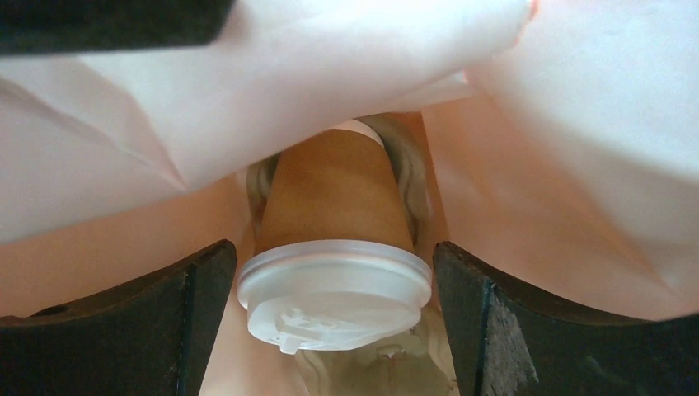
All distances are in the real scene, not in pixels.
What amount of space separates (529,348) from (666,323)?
0.102ft

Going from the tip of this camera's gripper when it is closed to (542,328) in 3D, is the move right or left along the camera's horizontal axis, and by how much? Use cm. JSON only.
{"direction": "right", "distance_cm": 4.4}

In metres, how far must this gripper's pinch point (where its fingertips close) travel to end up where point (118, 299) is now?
0.08

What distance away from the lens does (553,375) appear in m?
0.06

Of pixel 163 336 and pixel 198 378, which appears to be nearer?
pixel 163 336

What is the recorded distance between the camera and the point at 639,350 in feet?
0.16

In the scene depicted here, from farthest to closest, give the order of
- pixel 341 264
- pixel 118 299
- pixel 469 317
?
pixel 341 264, pixel 469 317, pixel 118 299

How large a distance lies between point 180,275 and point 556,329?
93 millimetres

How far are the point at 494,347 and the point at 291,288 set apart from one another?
0.07m

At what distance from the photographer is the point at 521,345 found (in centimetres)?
7.4

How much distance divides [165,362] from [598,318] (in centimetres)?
9.9

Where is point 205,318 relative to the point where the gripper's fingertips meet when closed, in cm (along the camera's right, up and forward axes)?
(-4.0, -2.1, -3.2)

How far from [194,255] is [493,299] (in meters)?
0.09

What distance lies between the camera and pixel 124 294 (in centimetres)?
8.5

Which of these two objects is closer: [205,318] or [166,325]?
[166,325]

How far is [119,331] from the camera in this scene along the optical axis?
0.239 feet

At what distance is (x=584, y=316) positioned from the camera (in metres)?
0.07

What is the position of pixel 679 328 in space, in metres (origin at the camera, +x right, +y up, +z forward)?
(0.040, -0.015, 0.043)

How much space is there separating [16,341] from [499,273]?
0.10 m

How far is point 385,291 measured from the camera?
0.13 meters

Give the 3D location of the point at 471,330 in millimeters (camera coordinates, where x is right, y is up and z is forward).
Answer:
(35, -37, 103)

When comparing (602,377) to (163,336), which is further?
(163,336)

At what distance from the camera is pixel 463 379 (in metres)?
0.11

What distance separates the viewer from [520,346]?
2.92 inches

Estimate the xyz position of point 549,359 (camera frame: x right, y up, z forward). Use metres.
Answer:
(0.036, -0.028, 0.064)

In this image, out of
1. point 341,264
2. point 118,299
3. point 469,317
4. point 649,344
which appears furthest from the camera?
point 341,264
